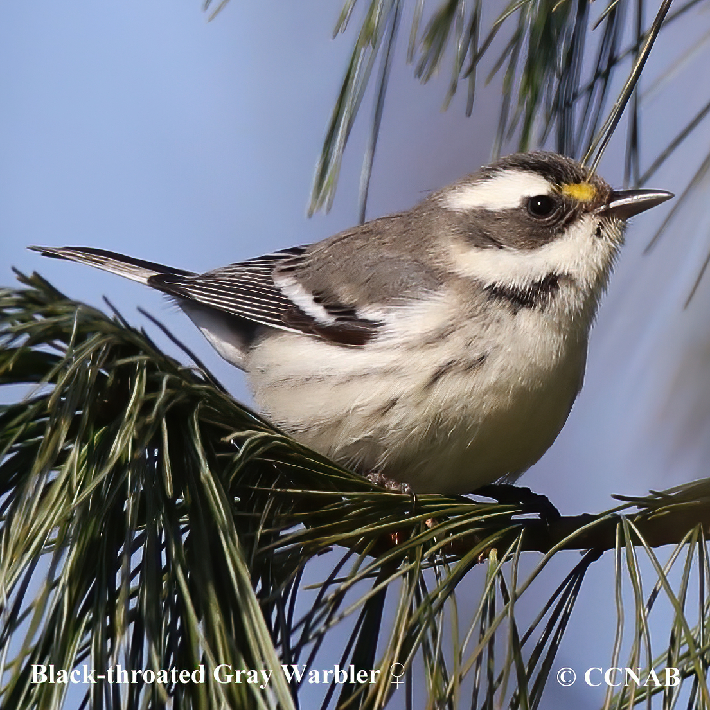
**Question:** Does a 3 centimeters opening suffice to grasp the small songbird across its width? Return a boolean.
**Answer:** False

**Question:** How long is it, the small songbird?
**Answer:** About 11.3 centimeters

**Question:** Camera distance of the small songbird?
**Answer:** About 24.3 centimeters

